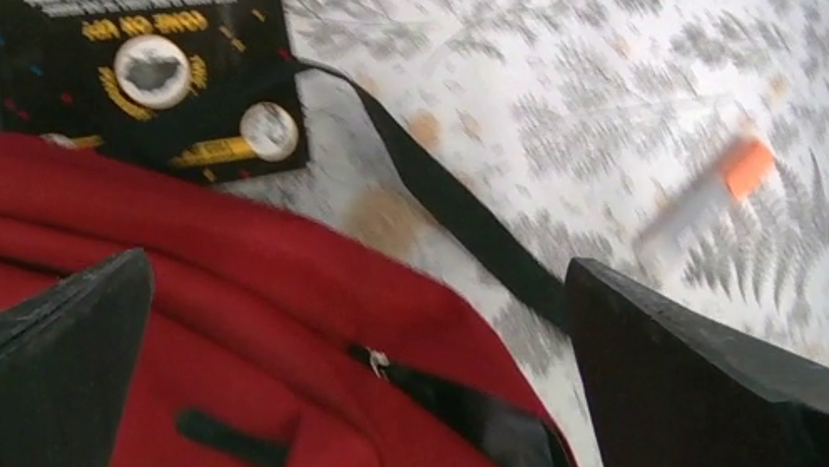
Is the black strap at 198,121 found on the right side of the jaws from the camera's view?
Nope.
For alignment with the orange-capped marker at 734,176, is a left correction of the hand required?
Nope.
how far is the bag at 340,444 off the gripper centerline, left or right?
That's 6 millimeters to the left.
How far forward along the tool axis does the bag at 340,444 sit relative to the gripper's fingertips?
Estimated 18 millimeters.
